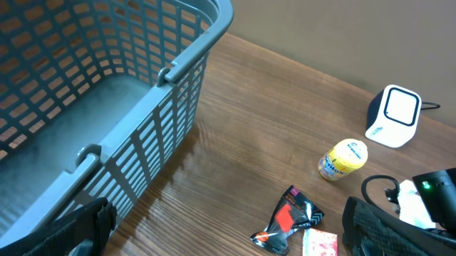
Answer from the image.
how long is the yellow bottle at (345, 158) actually, not in the image
10.5 centimeters.

For the yellow bottle at (345, 158), is its width over 8 centimeters? Answer yes or no.
No.

From where this photo was taken, how far away is the blue plastic basket at (103, 57)?
47.6 centimeters.

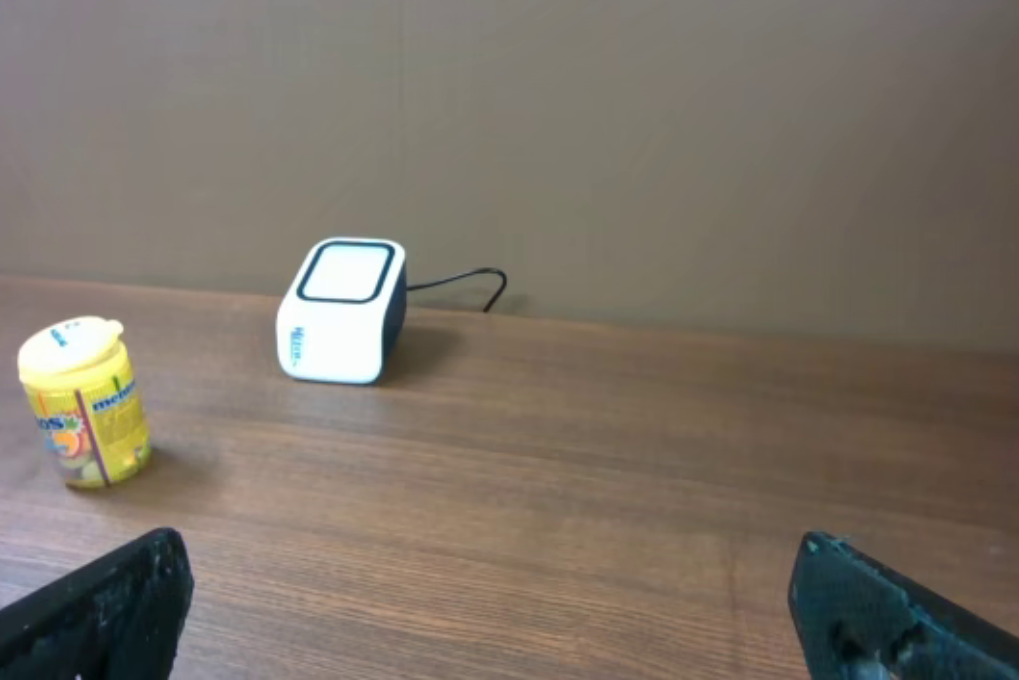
how long is the can at (76, 368) actually, not in the image
10.5 centimeters.

From where this photo was taken, how far away is the can at (76, 368)?
36.2 centimeters.

